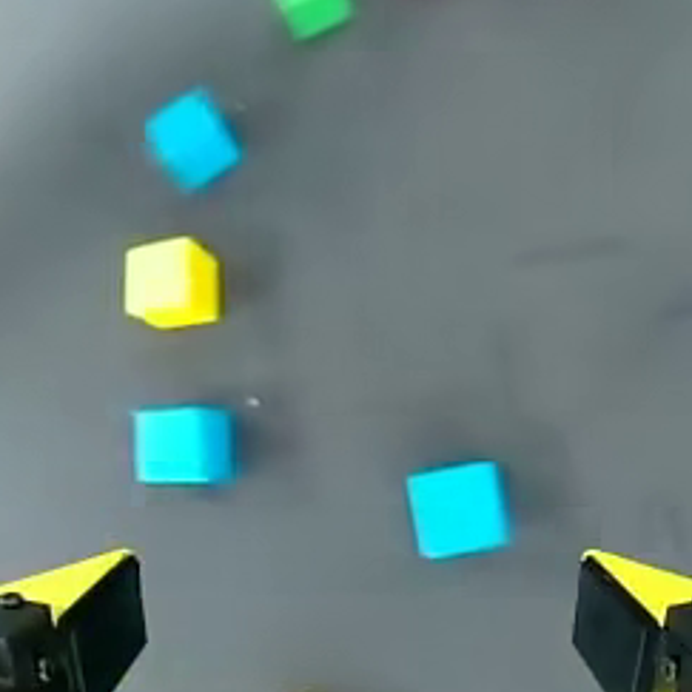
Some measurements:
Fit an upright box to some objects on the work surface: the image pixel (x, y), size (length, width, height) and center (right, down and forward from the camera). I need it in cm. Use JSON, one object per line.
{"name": "blue cube", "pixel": [172, 445], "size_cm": [3.4, 3.0, 3.0], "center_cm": [-6.6, 4.2, 24.6]}
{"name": "yellow cube", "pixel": [169, 283], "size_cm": [3.3, 3.2, 3.0], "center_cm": [-7.5, -2.6, 26.2]}
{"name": "blue cube", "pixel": [189, 138], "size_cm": [3.6, 3.4, 3.0], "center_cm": [-7.3, -9.8, 27.6]}

